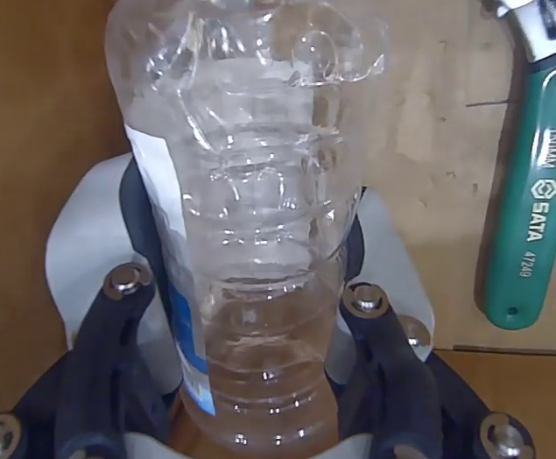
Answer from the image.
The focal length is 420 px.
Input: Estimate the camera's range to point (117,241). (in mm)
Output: About 95 mm.
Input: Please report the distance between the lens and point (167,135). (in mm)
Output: About 84 mm.
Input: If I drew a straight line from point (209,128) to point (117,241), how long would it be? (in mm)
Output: About 36 mm.
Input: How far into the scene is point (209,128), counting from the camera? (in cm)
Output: About 8.1 cm.
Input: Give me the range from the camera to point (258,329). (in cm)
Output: About 10.9 cm.
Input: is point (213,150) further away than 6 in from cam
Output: No.
